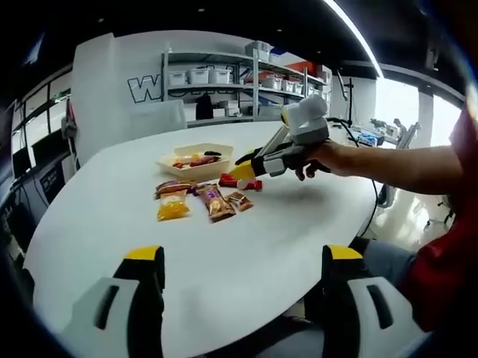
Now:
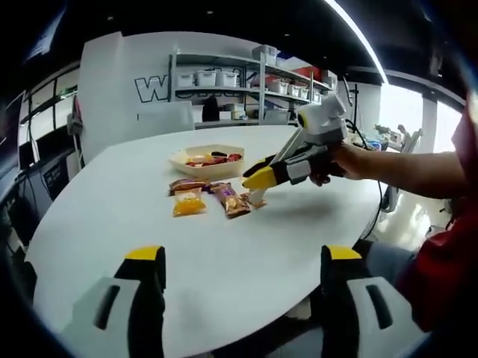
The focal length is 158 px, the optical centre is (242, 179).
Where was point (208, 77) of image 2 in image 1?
[200, 75]
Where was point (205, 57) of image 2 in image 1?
[197, 54]
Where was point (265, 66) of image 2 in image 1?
[258, 62]
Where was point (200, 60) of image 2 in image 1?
[192, 58]
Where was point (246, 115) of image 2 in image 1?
[241, 112]
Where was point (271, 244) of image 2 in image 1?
[255, 248]
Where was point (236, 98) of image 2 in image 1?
[230, 95]
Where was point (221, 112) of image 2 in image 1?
[215, 110]
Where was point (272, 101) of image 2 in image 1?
[266, 97]
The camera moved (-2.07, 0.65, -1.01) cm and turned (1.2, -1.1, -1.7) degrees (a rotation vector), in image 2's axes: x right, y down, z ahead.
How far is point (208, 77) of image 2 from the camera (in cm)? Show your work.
Match in image 1: (200, 75)
Lens distortion: too large to triangulate
Depth ≈ 190.6 cm
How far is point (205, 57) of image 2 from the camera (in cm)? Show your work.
Match in image 1: (197, 54)
Lens distortion: too large to triangulate
Depth ≈ 186.2 cm
